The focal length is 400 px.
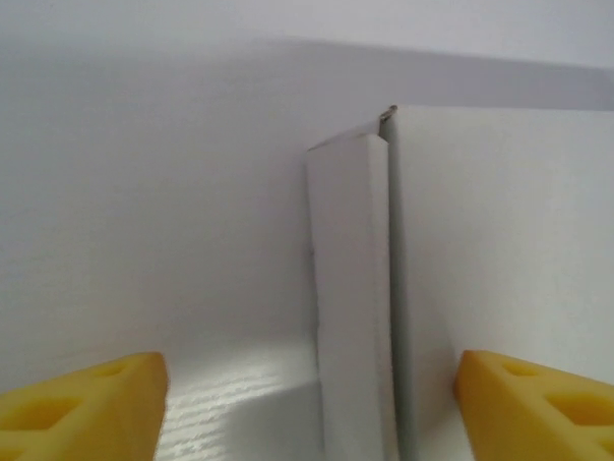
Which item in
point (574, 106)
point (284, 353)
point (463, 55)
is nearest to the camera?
point (284, 353)

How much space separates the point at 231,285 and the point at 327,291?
2.8 centimetres

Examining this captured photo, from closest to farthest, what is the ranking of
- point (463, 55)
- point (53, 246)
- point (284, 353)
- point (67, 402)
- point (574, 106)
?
point (67, 402) < point (53, 246) < point (284, 353) < point (463, 55) < point (574, 106)

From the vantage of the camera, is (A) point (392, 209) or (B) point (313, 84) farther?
(B) point (313, 84)

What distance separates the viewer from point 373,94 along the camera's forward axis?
0.131 m

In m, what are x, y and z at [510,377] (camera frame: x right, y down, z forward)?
(0.038, 0.028, 0.076)

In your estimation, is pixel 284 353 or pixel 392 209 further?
pixel 284 353

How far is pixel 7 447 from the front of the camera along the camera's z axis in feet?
0.190

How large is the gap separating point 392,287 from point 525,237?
4.1 centimetres

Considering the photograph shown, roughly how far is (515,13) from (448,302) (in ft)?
0.422

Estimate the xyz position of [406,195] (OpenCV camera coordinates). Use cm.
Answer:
(2.1, -0.8, 8.7)

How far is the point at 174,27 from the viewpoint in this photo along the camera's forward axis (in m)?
0.106

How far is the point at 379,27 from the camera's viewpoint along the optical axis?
0.431ft

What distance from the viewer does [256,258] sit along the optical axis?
0.387ft

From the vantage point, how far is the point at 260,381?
0.393 ft

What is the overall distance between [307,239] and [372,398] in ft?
0.165

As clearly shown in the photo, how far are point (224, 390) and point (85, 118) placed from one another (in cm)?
8.3

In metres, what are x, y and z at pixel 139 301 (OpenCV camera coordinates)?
(-0.045, 0.019, 0.106)

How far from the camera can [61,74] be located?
96mm

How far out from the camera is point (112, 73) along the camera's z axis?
0.330 feet

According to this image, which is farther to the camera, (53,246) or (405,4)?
(405,4)

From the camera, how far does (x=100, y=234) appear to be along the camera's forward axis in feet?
0.332

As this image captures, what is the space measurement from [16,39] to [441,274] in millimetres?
115
